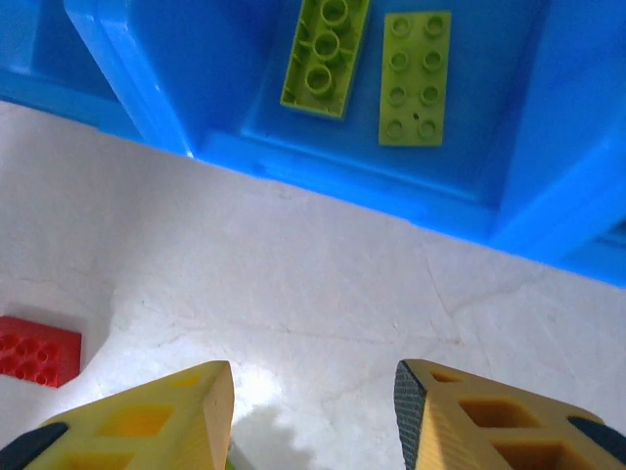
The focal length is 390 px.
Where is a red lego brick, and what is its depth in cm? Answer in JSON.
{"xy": [40, 352], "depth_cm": 24.5}
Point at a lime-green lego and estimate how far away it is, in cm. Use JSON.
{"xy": [416, 49], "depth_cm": 18.7}
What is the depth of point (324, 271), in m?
0.22
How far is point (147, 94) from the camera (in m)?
0.14
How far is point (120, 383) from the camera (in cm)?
25.9
